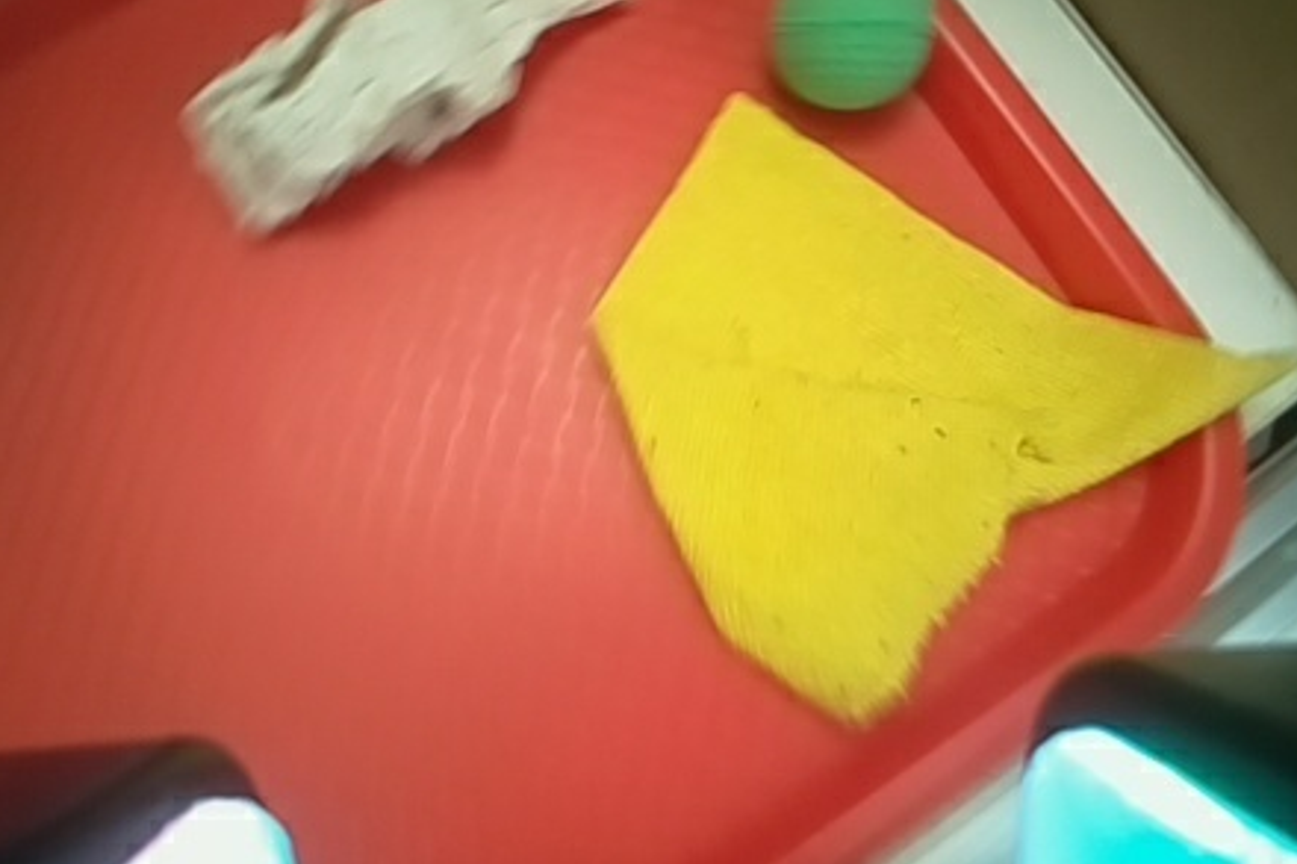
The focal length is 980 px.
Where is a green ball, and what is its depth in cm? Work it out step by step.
Location: (850, 25)
Edge pixels: (773, 28), (935, 28)
Size in the image = 935 - 773 = 162 px
Actual size ≈ 4.2 cm
Distance from the camera = focal length · actual size / size in the image = 980 · 4.2 / 162 = 25.4 cm
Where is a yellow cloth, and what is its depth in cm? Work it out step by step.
Location: (871, 393)
Edge pixels: (784, 682), (985, 255)
Size in the image = √((985 - 784)² + (682 - 255)²) = 472 px
Actual size ≈ 12.3 cm
Distance from the camera = focal length · actual size / size in the image = 980 · 12.3 / 472 = 25.5 cm
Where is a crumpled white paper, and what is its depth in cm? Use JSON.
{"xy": [378, 75], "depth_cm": 25.1}
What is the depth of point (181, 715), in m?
0.229
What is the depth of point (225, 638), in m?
0.233
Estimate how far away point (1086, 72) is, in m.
0.283
